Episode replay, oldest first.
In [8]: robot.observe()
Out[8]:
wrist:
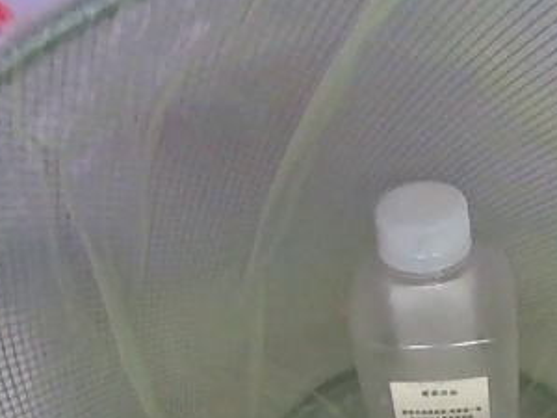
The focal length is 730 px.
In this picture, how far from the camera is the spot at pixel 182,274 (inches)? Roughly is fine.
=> 10 in
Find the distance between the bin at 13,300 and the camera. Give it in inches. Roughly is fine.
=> 8 in
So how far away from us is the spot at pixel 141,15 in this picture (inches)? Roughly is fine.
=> 7 in
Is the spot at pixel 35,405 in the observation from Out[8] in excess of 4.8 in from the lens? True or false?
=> true
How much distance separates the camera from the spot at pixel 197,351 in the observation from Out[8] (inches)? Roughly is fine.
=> 11 in
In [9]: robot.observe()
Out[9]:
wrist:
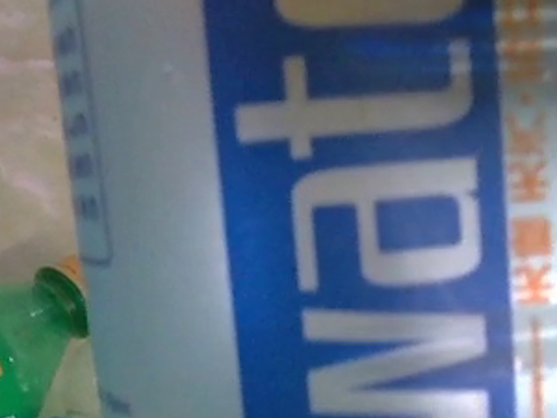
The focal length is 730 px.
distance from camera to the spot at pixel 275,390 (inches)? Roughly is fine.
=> 2 in
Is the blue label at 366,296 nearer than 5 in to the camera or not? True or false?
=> true
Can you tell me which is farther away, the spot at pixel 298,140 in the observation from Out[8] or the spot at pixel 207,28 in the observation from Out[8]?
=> the spot at pixel 298,140 in the observation from Out[8]
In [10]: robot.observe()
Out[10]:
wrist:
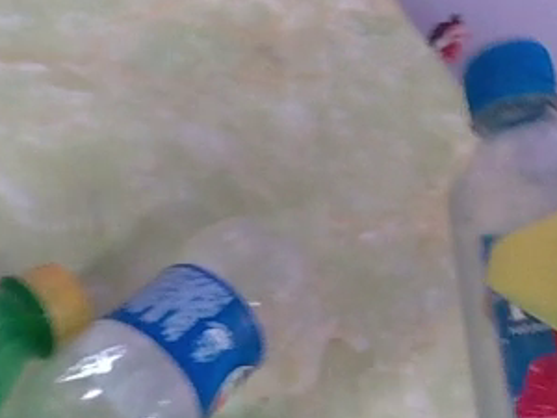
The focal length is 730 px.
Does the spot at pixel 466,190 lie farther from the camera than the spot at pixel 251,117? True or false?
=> false
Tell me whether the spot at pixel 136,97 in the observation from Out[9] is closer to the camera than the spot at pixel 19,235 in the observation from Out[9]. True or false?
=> true
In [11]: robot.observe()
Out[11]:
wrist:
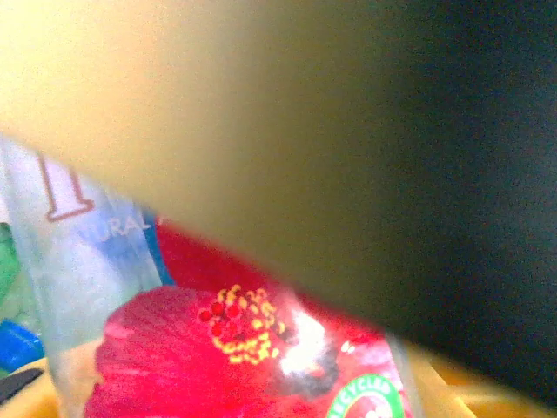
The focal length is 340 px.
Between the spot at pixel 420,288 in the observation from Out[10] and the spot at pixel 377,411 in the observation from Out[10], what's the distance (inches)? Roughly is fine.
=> 4 in
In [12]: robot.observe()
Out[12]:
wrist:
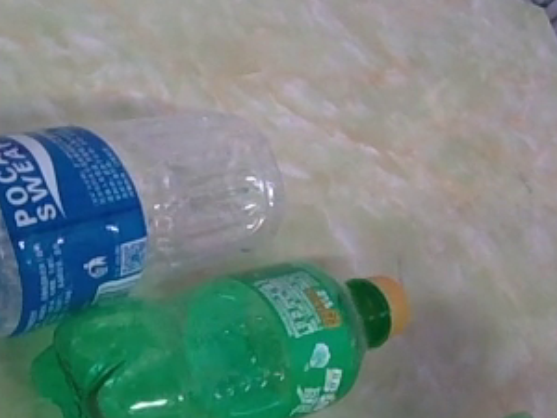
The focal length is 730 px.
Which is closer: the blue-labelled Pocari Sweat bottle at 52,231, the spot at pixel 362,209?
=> the blue-labelled Pocari Sweat bottle at 52,231
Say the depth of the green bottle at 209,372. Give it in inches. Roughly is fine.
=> 9 in
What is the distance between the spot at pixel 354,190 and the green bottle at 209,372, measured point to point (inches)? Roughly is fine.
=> 8 in
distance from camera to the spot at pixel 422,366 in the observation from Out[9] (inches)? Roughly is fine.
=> 2 in
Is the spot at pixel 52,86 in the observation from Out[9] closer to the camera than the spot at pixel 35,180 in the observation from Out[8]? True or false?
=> false
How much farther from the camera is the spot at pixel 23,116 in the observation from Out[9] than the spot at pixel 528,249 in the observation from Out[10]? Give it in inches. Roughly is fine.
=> 7 in
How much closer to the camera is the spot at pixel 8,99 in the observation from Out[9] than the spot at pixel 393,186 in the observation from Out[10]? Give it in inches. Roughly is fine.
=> 4 in
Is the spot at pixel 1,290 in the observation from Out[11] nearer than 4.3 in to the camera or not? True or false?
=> false
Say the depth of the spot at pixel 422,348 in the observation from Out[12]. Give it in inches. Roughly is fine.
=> 15 in
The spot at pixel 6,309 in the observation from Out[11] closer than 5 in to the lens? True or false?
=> false
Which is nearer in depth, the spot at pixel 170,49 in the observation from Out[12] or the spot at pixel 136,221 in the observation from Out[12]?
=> the spot at pixel 136,221 in the observation from Out[12]
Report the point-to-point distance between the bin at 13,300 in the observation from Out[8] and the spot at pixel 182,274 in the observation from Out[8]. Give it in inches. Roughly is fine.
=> 2 in
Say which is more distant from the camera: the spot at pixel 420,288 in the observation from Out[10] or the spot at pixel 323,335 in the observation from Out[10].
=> the spot at pixel 420,288 in the observation from Out[10]
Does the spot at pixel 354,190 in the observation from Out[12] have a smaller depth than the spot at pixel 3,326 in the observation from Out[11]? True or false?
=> false
